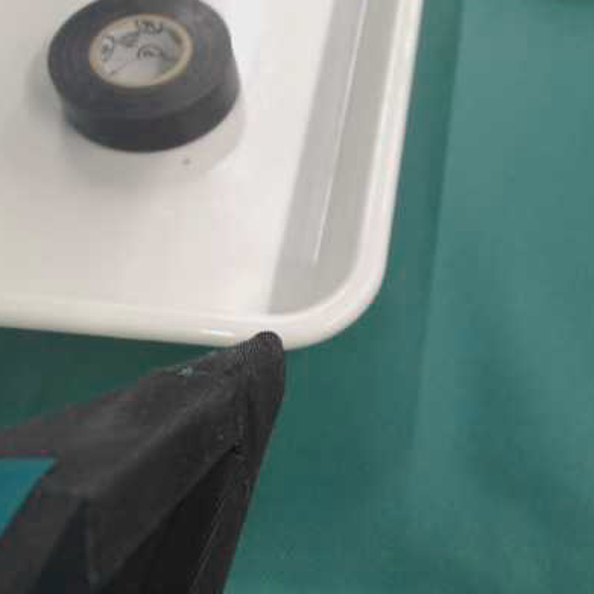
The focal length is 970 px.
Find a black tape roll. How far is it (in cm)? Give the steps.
Pixel: (142, 61)
Edges: (57, 92), (231, 48)
Size in pixels = sqrt((231 - 57)^2 + (92 - 48)^2) = 179 px
Real size: about 6.4 cm
Depth = focal length * real size / size in pixels = 970 * 6.4 / 179 = 34.7 cm
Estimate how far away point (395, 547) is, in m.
0.29
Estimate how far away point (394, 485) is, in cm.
29.8
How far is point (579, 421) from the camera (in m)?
0.31
